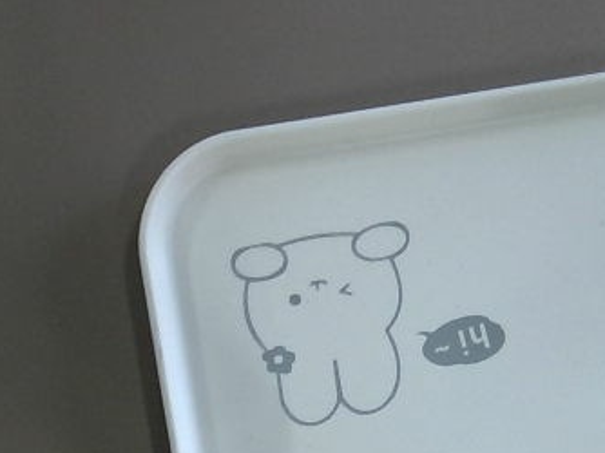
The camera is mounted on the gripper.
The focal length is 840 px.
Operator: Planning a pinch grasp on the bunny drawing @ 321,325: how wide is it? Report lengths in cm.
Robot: 5.0cm wide.
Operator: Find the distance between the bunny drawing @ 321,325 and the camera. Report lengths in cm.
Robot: Estimated at 28.3cm.
